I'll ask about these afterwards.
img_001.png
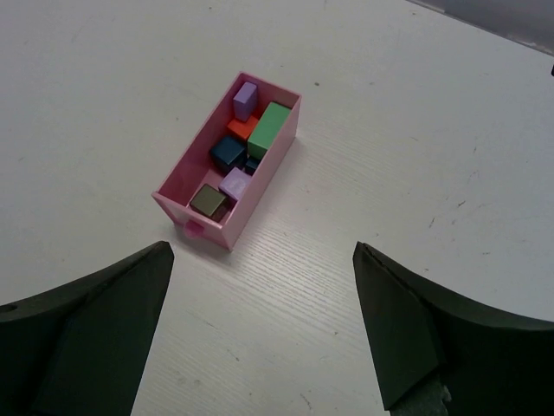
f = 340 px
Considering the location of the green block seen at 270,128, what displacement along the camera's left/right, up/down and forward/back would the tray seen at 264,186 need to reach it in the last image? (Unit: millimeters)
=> right 7mm, up 62mm and back 12mm
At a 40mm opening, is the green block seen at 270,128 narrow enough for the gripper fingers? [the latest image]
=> yes
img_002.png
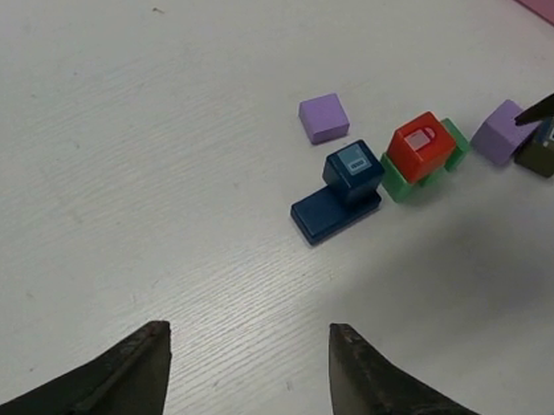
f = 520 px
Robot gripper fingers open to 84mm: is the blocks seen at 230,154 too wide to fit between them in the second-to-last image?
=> no
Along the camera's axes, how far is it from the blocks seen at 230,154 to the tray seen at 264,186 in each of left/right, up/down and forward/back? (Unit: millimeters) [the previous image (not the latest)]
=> right 36mm, down 34mm and forward 8mm
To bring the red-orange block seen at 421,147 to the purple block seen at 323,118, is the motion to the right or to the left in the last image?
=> left
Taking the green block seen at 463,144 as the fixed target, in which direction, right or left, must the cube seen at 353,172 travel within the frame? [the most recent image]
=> right
